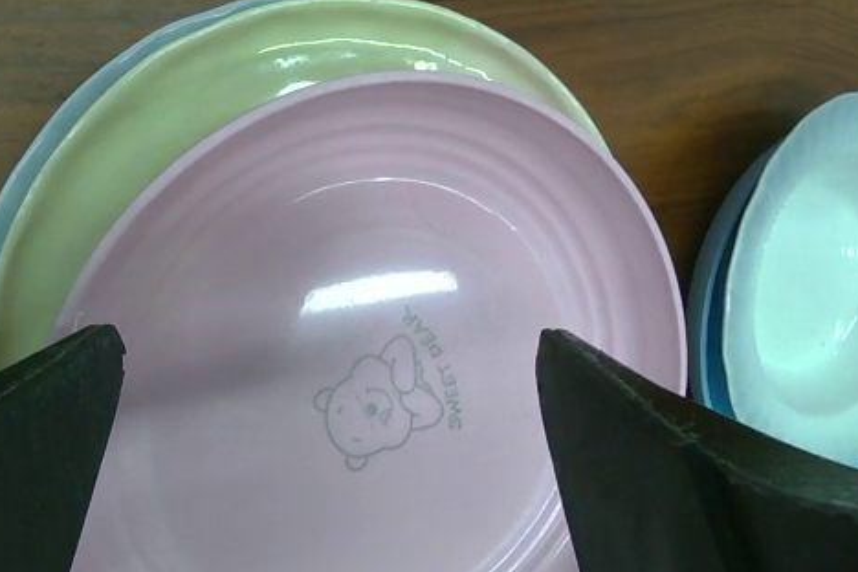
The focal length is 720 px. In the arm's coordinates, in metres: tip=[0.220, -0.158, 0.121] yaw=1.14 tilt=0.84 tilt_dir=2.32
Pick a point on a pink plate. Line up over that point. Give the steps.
Pink plate: at (332, 288)
Where the gripper would land: (259, 298)
Error right in the picture: about 0.022 m
Error up in the picture: about 0.001 m
Picture right, in the arm's axes = (cos(yaw), sin(yaw)) = (cos(1.14), sin(1.14)) = (0.418, 0.909)
Picture up, in the arm's axes = (-sin(yaw), cos(yaw)) = (-0.909, 0.418)
Move = error right * picture right + error up * picture up = 0.022 * (0.418, 0.909) + 0.001 * (-0.909, 0.418) = (0.008, 0.020) m
Target = tip + move = (0.220, -0.158) + (0.008, 0.020) = (0.228, -0.138) m
Length of the move = sqrt(0.008^2 + 0.020^2) = 0.022 m
Lined up before moving (within 0.02 m)? 0.022 >= 0.02, so no
